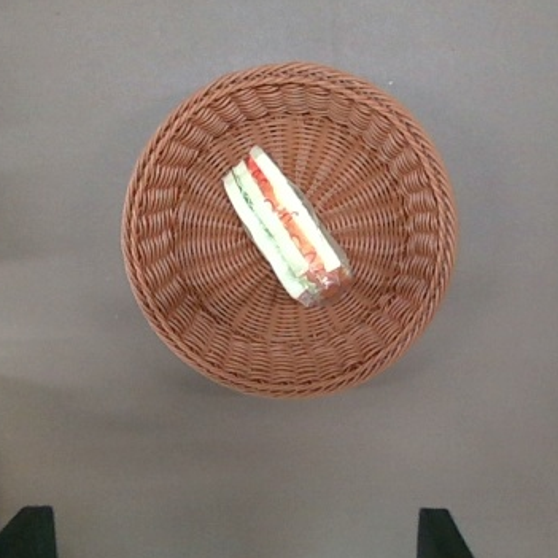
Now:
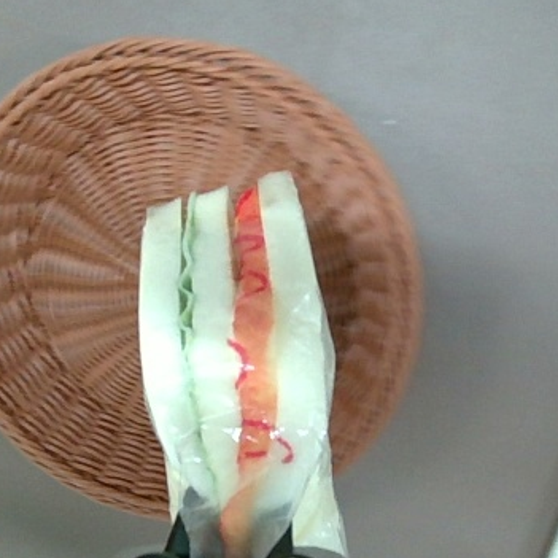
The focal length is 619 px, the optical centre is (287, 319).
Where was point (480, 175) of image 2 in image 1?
[460, 98]
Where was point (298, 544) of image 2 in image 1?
moved
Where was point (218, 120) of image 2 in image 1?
[282, 114]
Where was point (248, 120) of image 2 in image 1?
[301, 108]
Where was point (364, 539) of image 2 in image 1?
[453, 377]
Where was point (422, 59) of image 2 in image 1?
[400, 36]
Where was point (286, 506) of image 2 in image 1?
moved
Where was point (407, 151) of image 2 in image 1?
[408, 97]
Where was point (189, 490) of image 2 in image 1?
moved
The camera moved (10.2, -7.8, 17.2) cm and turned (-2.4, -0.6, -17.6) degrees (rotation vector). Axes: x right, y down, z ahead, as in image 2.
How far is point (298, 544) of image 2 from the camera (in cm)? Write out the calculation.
Same point in image 1: it moved, so can't triangulate
Depth ≈ 14.6 cm
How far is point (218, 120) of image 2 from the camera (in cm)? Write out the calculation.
Same point in image 1: (282, 114)
Lens distortion: small
Corrected for the turn = (282, 114) rotated by (2.4, 0.6, 17.6) degrees = (356, 94)
Shift in x = 356 - 218 = 138 px
Pixels from centre = 356 - 287 = 69 px
Depth = (focal length · move right - pixels from centre · move ahead) / shift = (619 · 10.2 - 69 · 17.2) / 138 = (6313.8 - 1186.8) / 138 = 5127 / 138 = 37.2 cm
